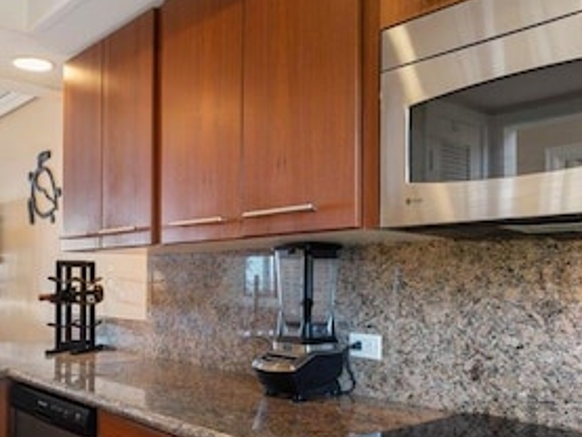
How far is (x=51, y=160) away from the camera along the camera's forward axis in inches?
141

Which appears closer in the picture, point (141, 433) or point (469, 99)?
point (469, 99)

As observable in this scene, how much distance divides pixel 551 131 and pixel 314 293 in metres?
0.92

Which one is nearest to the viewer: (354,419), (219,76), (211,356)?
(354,419)

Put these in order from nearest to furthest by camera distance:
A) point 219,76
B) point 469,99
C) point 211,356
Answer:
point 469,99 < point 219,76 < point 211,356

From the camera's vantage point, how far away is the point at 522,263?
1.61 m

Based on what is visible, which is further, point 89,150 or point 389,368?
point 89,150

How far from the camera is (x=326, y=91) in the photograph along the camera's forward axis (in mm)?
1642

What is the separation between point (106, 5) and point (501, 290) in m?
1.63

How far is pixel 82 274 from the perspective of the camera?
117 inches

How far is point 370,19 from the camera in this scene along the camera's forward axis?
5.17ft

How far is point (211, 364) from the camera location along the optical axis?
97.5 inches

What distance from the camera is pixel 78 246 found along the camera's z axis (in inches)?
103

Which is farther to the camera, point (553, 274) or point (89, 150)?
point (89, 150)

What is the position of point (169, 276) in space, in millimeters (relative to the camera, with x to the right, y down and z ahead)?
(-529, 253, 2764)

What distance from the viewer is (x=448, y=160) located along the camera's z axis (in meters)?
1.38

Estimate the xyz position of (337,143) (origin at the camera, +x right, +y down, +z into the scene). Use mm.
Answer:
(108, -175, 1600)

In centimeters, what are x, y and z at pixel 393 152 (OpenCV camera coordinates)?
(22, -14, 147)

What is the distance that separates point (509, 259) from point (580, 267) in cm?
17

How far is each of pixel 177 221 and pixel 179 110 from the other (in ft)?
1.19

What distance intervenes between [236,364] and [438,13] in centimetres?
146

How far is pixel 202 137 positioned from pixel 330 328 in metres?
0.71

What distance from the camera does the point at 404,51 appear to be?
4.82ft
